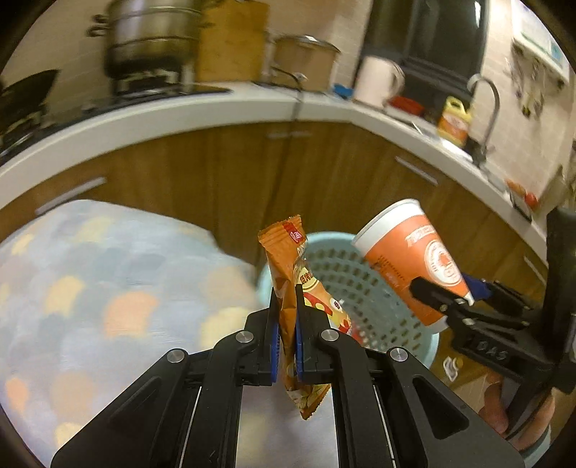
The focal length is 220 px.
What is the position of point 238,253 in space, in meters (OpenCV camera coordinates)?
(-0.152, 0.046, 0.667)

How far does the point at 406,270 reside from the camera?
0.524 feet

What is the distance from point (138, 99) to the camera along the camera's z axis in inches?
11.10

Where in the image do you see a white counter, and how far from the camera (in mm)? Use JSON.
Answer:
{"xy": [179, 118], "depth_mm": 293}

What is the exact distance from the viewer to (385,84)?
0.656 metres

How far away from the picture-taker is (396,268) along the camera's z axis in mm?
165

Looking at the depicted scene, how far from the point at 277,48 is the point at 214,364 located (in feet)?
3.175

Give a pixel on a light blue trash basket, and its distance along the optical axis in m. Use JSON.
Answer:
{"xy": [363, 298], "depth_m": 0.410}

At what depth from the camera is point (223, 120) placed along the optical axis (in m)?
0.356

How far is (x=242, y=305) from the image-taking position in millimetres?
183

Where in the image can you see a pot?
(152, 36)

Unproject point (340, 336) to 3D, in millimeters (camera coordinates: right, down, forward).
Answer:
(20, 37, 76)

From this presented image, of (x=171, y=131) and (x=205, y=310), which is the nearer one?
(x=205, y=310)

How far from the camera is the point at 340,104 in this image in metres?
0.571

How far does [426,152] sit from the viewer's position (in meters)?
0.481

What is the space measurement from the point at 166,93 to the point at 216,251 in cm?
43.2

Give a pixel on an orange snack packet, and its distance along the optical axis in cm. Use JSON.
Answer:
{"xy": [288, 273], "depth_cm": 9.9}

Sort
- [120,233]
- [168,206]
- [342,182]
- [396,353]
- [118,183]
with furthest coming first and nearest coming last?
[342,182] > [168,206] > [118,183] > [120,233] > [396,353]

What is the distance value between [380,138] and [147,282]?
0.668 m

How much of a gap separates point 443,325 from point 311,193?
2.178 feet

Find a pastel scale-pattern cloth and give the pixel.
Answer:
(91,288)

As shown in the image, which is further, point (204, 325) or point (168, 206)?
point (168, 206)
